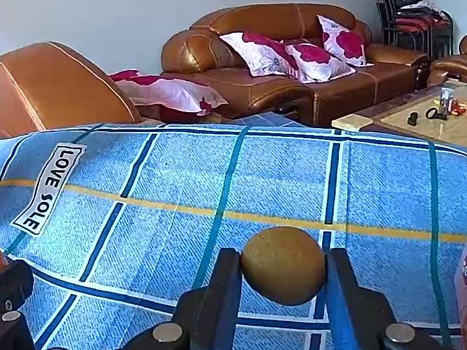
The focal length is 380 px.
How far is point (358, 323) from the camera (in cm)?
8.0
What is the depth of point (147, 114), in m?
1.284
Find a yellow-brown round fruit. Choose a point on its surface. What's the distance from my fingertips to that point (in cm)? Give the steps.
Where the fingertips would meet: at (281, 265), depth ≈ 12.9 cm
Yellow-brown round fruit: at (282, 264), depth ≈ 11.1 cm
Ahead = object depth - fingertip depth = 11.1 - 12.9 = -1.8 cm
Right of the fingertips ≈ 0.0 cm
Down from the fingertips ≈ -0.6 cm
Total distance = √(ahead² + right² + down²) = √((-1.8)² + 0.0² + (-0.6)²) = 1.9 cm
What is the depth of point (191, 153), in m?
0.310
